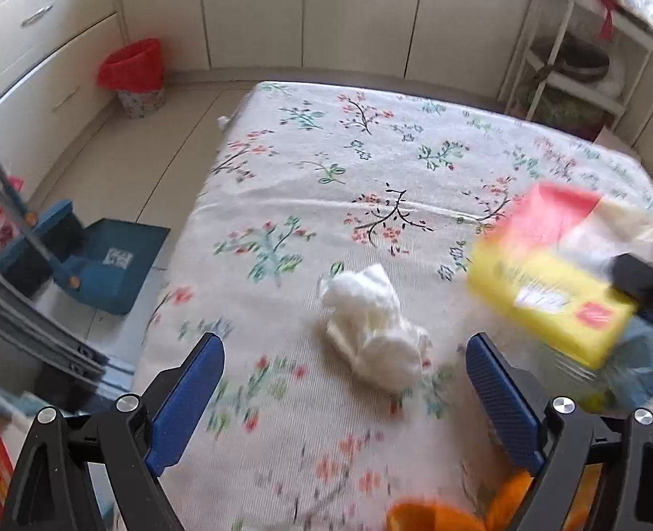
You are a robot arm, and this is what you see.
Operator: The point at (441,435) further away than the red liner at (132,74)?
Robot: No
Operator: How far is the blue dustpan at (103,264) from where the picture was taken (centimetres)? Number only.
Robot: 58.7
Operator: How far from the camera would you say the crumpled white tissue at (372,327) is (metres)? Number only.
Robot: 0.145
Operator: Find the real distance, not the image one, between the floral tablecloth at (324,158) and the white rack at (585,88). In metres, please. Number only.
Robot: 0.974
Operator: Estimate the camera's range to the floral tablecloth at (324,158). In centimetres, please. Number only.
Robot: 22.2
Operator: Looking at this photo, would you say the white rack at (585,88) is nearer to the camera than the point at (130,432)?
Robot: No
